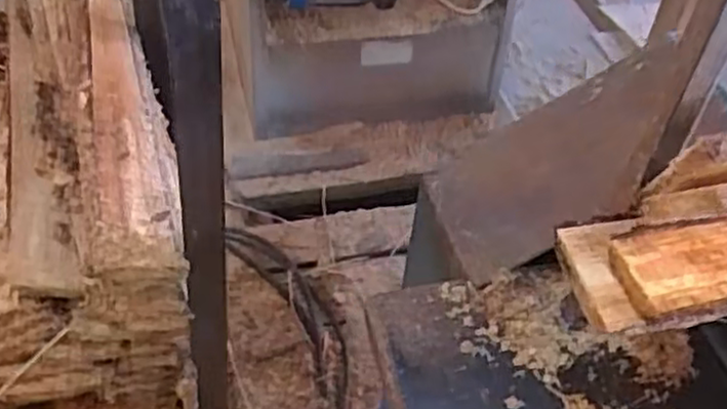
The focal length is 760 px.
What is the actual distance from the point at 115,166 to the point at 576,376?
497 millimetres

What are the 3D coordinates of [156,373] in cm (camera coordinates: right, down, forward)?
(-21.8, 17.8, 83.2)

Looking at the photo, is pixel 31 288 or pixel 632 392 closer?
pixel 632 392

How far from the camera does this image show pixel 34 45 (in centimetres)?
98.0

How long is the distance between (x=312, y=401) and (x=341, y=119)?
71.5 cm

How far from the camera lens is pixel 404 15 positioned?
5.254ft

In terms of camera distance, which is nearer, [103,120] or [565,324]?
[565,324]

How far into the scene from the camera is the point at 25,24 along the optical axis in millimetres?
1023

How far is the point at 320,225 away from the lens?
170.6cm

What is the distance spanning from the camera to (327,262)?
1.649 m

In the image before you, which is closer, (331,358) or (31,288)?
(31,288)

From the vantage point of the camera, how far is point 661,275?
1.282ft

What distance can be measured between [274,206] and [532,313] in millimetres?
1284

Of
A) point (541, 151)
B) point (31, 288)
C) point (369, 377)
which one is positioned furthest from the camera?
point (369, 377)

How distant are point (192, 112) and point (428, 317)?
0.238 m

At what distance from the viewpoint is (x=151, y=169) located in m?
0.794

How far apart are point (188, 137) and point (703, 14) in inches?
15.25

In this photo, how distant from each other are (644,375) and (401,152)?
49.70 inches

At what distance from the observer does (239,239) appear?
1.672 m

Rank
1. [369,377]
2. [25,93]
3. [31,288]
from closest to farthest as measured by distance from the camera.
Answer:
[31,288] < [25,93] < [369,377]

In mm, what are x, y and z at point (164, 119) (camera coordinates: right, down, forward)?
(-229, -99, 885)

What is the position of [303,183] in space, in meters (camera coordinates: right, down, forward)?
(-0.139, -0.049, 1.780)

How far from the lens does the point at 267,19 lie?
157.9 cm
